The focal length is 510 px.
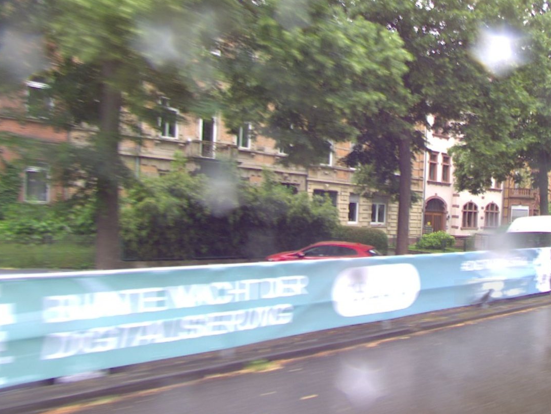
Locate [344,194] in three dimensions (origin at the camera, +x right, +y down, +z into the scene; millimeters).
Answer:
(4675, -819, 33726)

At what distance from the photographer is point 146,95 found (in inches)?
312

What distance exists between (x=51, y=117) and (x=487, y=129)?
12371mm

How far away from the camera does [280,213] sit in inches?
881

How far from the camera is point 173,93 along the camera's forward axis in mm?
8073

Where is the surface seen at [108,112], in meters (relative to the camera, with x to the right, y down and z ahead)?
(-3.78, -2.09, 12.35)

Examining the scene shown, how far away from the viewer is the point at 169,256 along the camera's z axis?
19599 millimetres

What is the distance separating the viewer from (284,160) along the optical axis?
1103cm

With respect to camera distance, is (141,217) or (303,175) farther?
(303,175)

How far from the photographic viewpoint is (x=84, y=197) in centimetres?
1189

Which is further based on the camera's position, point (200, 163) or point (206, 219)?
point (200, 163)

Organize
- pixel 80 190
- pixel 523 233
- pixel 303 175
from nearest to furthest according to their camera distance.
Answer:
pixel 80 190 < pixel 523 233 < pixel 303 175

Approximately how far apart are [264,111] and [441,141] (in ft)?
82.1

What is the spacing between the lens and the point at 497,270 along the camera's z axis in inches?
270

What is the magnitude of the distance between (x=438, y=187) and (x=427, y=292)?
116ft

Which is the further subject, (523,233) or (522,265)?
(523,233)

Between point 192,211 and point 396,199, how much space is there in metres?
8.80

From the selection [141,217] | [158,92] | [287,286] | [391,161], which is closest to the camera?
[287,286]

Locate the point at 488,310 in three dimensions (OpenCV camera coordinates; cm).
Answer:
(536, 251, 1215)

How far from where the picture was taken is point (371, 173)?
2286cm

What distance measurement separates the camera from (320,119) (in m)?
11.2

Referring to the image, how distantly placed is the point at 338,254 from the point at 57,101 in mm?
9044

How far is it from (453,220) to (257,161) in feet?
63.7
